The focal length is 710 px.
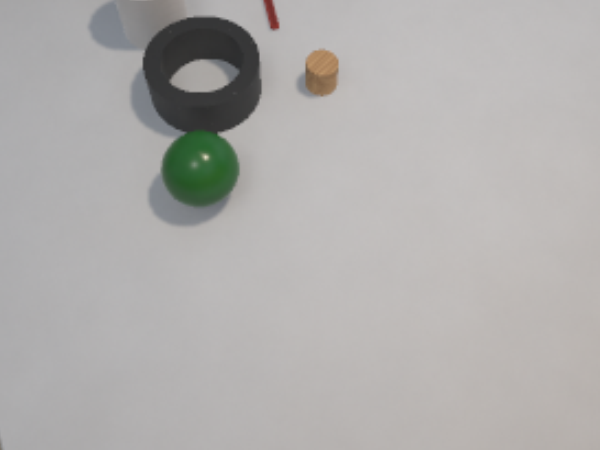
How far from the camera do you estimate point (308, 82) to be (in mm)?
694

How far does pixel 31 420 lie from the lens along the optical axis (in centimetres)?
58.2

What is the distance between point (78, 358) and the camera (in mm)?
600

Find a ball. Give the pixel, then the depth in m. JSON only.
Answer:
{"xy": [201, 170], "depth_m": 0.599}

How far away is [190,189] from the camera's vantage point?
0.61 meters

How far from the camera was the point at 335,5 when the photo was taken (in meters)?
0.76

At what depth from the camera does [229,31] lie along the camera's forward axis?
0.68 metres

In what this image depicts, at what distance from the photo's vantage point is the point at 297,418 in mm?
580
